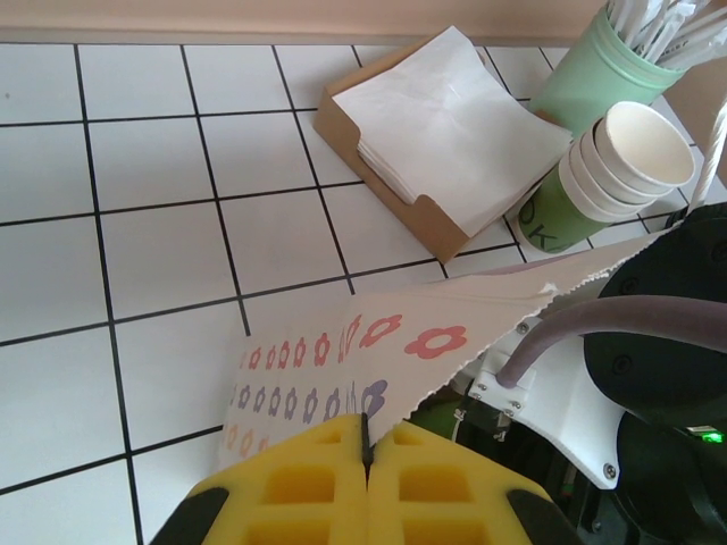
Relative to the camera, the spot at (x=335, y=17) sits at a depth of 0.553 m.
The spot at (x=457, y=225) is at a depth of 0.405 m.
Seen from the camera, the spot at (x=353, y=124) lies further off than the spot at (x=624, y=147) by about 0.063 m.
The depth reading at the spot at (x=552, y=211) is 0.432 m.
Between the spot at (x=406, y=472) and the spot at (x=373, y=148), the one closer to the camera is the spot at (x=406, y=472).
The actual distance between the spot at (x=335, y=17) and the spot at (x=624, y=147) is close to 0.378 m.
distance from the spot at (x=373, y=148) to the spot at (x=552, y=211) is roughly 0.184 m
